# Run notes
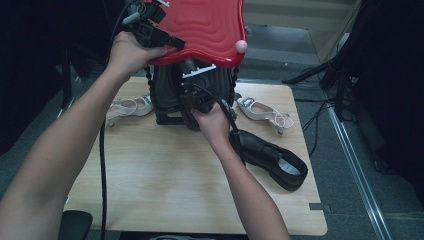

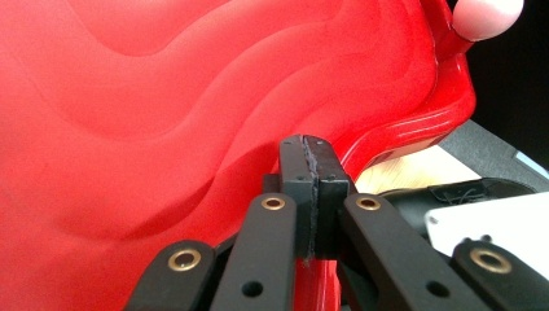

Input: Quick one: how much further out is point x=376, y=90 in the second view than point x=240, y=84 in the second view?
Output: 3 cm.
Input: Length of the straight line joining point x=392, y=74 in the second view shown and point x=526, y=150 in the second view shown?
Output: 163 cm.
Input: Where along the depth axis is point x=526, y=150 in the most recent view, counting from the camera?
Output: 134 cm.
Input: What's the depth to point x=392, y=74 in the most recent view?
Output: 16 cm.
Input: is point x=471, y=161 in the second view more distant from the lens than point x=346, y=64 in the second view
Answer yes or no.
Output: Yes.
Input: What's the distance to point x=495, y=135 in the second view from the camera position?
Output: 143 cm.
